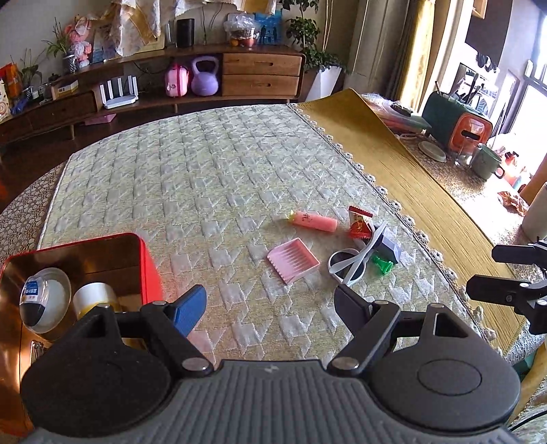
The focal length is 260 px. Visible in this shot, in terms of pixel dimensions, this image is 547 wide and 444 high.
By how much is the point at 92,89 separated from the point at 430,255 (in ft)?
6.004

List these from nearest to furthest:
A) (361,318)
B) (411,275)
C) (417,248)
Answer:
1. (361,318)
2. (411,275)
3. (417,248)

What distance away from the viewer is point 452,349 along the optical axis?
0.053m

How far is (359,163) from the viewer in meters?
0.445

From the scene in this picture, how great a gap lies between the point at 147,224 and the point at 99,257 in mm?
90

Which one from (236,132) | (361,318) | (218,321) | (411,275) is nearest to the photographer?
(361,318)

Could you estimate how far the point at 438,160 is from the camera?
1.716 feet

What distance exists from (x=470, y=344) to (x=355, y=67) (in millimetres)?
1932

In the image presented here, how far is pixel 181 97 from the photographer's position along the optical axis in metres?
1.423

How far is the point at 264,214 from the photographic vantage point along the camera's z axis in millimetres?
328

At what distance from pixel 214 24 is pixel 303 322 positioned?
191.9cm

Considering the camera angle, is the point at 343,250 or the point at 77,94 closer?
the point at 343,250

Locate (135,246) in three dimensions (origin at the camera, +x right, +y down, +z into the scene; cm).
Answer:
(-12.7, 1.8, 21.8)

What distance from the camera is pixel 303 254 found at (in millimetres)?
286

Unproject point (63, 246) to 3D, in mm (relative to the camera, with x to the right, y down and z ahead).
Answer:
(-199, 18, 186)

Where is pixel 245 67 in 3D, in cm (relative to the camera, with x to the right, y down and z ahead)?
(-15.5, -98.7, 134.9)

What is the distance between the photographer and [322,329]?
0.230m

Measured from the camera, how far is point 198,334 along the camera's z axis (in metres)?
0.215

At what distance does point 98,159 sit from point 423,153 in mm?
715

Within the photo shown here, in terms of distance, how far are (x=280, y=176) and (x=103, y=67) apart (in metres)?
1.597

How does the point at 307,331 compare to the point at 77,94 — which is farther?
the point at 77,94

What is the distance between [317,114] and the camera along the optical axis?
57.6 cm

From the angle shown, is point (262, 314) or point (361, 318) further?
point (262, 314)
